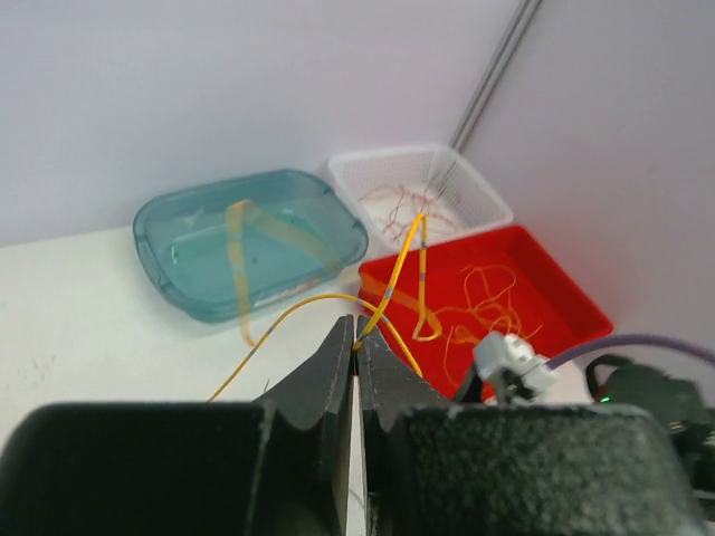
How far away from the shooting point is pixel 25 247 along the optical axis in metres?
0.716

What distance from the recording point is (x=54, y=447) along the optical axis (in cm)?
3.2

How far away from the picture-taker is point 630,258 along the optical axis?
2.596ft

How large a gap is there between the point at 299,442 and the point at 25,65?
67.3cm

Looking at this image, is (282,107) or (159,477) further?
(282,107)

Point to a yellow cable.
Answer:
(402, 258)

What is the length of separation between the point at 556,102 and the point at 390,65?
345mm

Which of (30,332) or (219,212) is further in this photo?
(219,212)

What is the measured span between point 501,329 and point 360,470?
0.854 metres

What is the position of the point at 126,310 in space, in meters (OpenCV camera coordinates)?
(-0.338, 0.046, 0.688)

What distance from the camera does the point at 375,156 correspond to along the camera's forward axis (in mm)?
935

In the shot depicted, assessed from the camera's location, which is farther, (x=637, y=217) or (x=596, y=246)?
(x=596, y=246)

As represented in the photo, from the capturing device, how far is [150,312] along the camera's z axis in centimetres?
69.6

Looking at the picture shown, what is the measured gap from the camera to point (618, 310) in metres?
0.830

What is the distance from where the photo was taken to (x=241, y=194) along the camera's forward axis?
0.825 meters

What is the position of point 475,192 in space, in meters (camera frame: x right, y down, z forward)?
(0.306, -0.206, 1.007)

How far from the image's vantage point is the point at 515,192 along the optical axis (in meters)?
0.976

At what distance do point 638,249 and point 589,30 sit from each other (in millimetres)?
402
